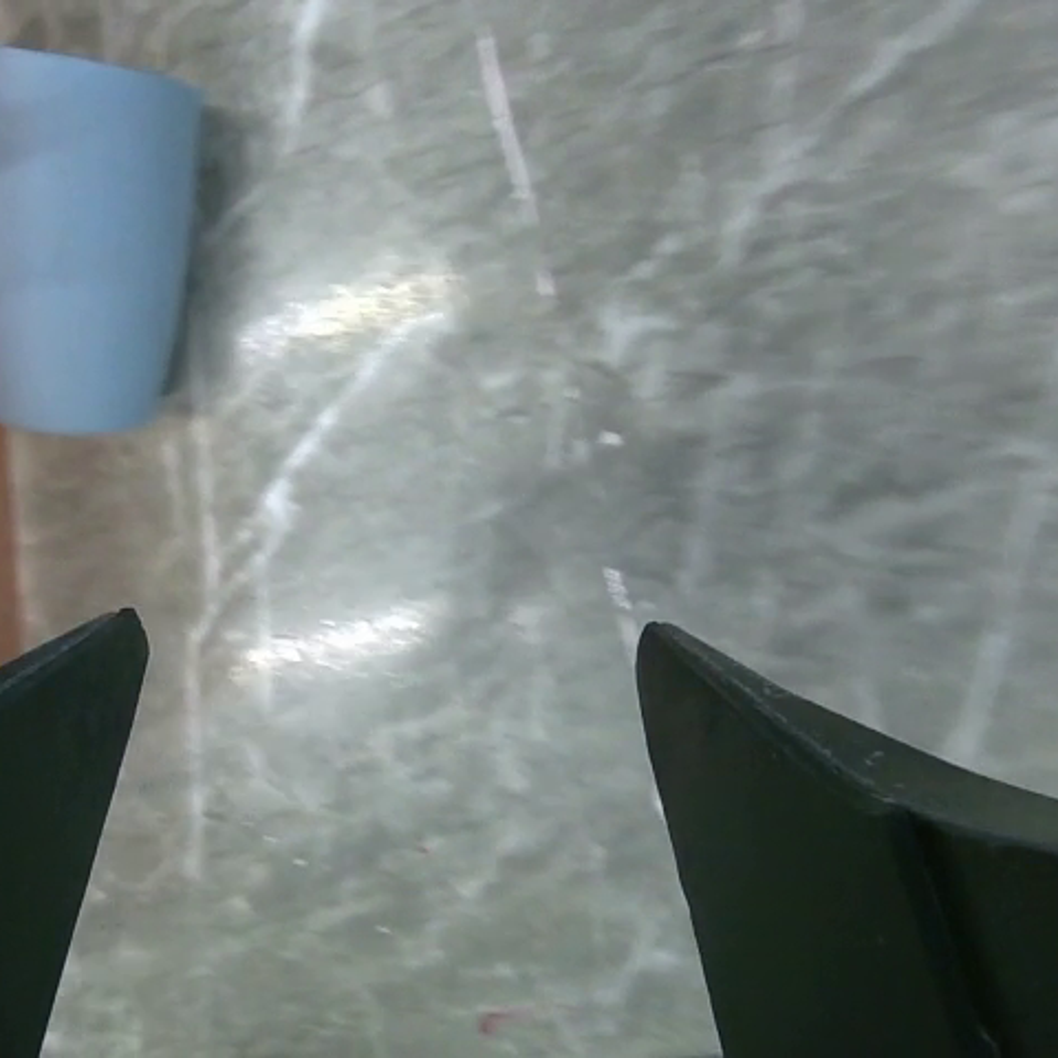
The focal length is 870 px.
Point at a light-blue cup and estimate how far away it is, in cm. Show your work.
Location: (60, 155)
Opposite edges: (34, 431), (62, 55)
Apparent size = √((62 - 34)² + (431 - 55)²) = 377 px
Physical size ≈ 10.4 cm
Distance = focal length × physical size / apparent size = 870 × 10.4 / 377 = 24.0 cm
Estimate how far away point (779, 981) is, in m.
0.090
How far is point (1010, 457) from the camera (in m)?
0.281
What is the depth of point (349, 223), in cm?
29.2
